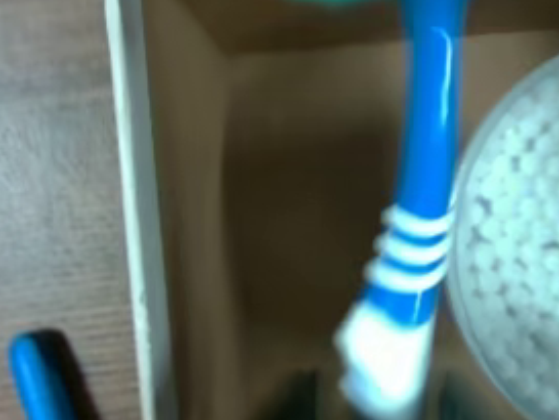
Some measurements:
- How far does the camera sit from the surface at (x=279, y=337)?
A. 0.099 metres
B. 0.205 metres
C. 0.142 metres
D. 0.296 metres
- B
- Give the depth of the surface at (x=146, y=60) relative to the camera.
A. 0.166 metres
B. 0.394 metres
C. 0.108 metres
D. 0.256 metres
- C
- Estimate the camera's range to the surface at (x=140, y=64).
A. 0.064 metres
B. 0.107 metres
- B
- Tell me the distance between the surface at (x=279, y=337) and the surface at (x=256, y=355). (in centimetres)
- 0.9 centimetres.
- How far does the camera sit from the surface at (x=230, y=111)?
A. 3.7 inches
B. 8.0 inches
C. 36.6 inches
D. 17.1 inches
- B
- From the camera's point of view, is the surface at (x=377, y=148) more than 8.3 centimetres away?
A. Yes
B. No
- A
